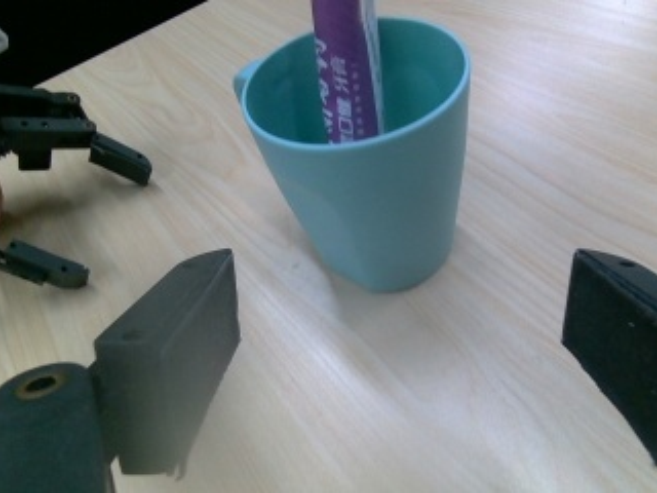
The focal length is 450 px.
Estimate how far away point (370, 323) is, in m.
0.21
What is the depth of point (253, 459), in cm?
18.5
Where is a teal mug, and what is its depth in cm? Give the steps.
Position in the image: (370, 190)
Opposite edges: (283, 196), (467, 108)
Size in the image = √((467 − 283)² + (196 − 108)²) = 204 px
True size ≈ 7.6 cm
Distance = focal length × true size ÷ size in the image = 450 × 7.6 ÷ 204 = 16.8 cm
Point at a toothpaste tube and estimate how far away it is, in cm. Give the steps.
Position in the image: (362, 95)
Opposite edges: (319, 72), (378, 67)
Size in the image = √((378 − 319)² + (72 − 67)²) = 59 px
True size ≈ 2.4 cm
Distance = focal length × true size ÷ size in the image = 450 × 2.4 ÷ 59 = 18.3 cm
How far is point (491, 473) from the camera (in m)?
0.17
